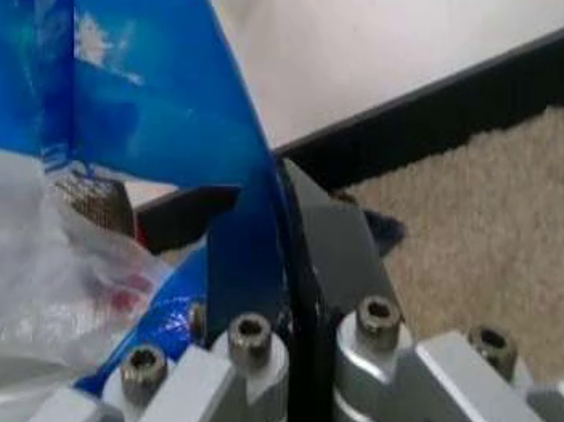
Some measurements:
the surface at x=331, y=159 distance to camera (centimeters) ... 49.1
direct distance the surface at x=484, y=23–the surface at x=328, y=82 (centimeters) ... 12.7
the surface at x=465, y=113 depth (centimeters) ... 45.6
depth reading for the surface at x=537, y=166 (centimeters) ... 41.6
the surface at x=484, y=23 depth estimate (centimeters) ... 43.0
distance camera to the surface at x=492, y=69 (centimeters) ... 44.0
